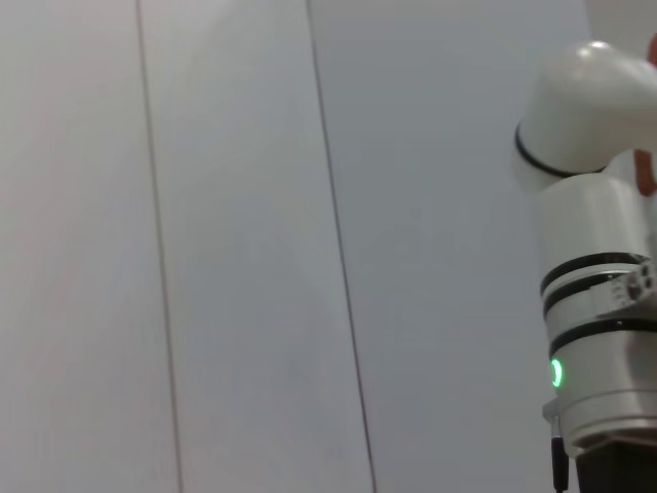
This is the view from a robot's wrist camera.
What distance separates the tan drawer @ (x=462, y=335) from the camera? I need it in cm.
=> I'd need a view that shows the tan drawer, and this one doesn't.
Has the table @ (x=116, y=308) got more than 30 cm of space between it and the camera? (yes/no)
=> I don't see the table anywhere in the frame.
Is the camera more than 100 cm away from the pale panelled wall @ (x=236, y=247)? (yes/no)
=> no
